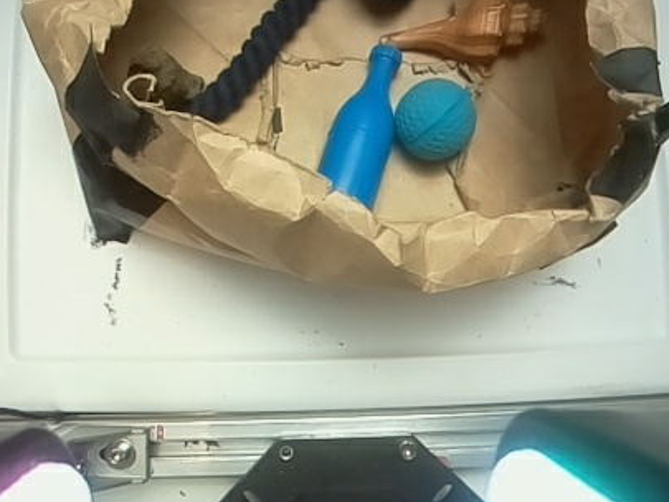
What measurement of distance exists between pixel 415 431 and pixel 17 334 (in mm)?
219

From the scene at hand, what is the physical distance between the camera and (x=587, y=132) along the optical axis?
0.981 ft

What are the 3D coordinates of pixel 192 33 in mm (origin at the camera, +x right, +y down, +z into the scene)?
(-79, -122, 300)

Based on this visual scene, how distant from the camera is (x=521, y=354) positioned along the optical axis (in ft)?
0.971

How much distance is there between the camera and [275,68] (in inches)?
11.96

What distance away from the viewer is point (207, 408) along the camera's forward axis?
0.912 ft

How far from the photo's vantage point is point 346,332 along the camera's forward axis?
0.289 m

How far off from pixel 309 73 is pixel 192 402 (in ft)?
0.624

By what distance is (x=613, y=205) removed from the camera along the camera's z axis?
0.209 m

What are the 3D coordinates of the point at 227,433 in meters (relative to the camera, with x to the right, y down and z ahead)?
(-0.055, 0.095, 0.278)

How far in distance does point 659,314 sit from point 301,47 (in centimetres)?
24.6

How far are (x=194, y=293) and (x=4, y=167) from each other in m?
0.127

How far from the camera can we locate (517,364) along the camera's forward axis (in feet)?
0.969

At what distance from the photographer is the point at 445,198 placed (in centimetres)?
30.4

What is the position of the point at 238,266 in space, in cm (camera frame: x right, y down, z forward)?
(-5.0, 0.8, 28.8)

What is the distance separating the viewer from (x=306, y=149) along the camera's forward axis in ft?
0.988

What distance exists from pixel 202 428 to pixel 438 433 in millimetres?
124

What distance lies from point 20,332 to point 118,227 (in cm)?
7.8
